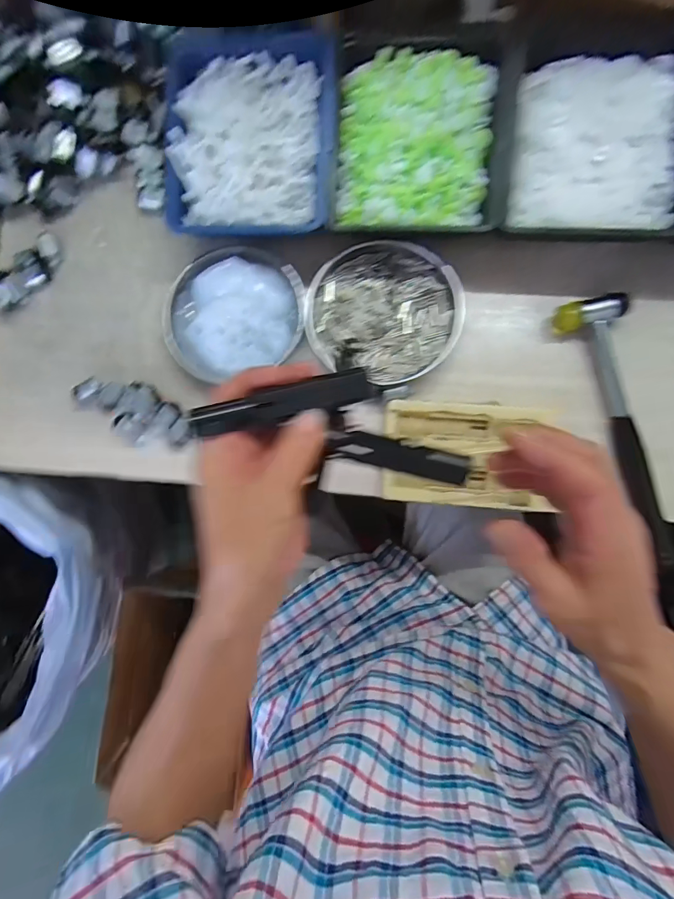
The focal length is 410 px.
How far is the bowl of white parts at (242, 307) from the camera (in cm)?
40.0
